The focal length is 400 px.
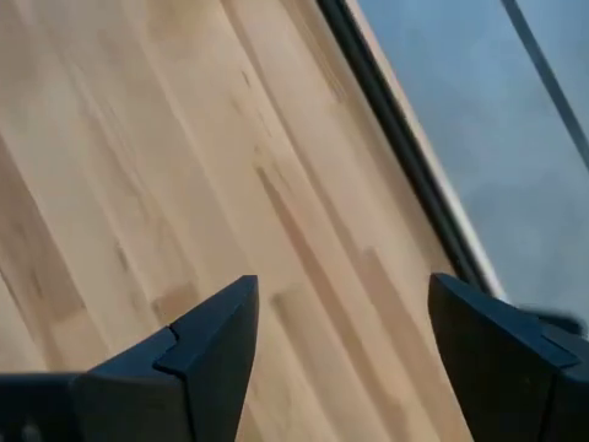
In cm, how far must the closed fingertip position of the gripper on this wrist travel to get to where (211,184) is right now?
28.2

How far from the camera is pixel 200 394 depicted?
0.07 metres

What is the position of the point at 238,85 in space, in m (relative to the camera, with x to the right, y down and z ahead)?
(-0.054, -0.132, 0.390)

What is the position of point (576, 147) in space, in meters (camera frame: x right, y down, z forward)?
(1.025, -0.266, 1.396)

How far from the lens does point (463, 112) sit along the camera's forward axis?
1315mm

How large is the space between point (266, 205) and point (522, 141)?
4.270 feet

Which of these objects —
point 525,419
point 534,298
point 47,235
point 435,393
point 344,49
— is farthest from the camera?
point 534,298

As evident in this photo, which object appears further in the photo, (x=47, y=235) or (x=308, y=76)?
(x=308, y=76)

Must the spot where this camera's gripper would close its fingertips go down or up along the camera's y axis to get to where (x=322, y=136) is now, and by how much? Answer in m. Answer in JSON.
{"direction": "up", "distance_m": 0.104}

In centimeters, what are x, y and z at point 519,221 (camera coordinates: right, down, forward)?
(75.9, 0.2, 130.4)

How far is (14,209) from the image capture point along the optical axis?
33.0 cm

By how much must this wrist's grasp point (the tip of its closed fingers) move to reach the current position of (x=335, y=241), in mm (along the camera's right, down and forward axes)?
(26, 1, 281)

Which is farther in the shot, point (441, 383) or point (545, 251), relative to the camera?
point (545, 251)

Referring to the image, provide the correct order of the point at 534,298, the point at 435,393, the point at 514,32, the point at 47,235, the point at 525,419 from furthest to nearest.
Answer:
the point at 514,32, the point at 534,298, the point at 435,393, the point at 47,235, the point at 525,419

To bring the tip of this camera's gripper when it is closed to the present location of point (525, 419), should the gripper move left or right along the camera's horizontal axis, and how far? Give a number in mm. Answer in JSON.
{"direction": "right", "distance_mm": 24}

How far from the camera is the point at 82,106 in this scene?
0.35 meters

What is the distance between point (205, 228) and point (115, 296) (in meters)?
0.09

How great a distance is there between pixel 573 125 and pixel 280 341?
4.948 ft

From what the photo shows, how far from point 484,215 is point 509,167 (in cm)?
20.6

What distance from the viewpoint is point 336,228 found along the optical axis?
1.287 ft

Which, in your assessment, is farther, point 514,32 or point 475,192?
point 514,32

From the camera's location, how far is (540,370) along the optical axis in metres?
0.06

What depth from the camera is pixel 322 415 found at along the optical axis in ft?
1.18

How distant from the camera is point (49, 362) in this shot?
1.048 feet

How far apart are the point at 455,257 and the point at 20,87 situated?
43.6cm

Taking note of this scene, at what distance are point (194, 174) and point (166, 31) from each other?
0.14m

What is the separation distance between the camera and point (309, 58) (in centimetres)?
41.3
